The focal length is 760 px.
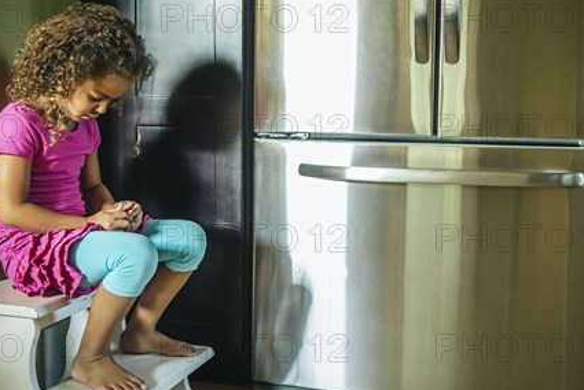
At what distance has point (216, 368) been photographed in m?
2.08

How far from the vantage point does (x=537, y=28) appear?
5.42ft

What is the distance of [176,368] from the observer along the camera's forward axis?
1694mm

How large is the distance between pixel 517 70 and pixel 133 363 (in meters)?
1.07

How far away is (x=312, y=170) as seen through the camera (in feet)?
5.89

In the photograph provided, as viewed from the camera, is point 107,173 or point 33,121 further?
point 107,173

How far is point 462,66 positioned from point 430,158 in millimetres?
218

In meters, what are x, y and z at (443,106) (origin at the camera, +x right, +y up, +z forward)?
(0.34, 0.20, 1.72)

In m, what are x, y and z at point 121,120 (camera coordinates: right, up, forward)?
(-0.46, 0.20, 2.05)

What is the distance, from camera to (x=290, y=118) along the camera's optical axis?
182 cm

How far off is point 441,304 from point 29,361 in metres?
0.90

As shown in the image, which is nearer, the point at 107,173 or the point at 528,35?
the point at 528,35

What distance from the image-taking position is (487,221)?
67.5 inches

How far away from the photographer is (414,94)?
173cm

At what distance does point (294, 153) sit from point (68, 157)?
52 cm

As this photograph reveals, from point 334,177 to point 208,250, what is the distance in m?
0.46

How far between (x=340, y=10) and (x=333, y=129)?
278mm

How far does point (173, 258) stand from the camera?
1.72m

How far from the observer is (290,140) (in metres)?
1.82

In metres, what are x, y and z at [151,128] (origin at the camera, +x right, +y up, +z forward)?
(-0.37, 0.18, 2.03)

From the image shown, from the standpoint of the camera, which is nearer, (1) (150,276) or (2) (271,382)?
(1) (150,276)
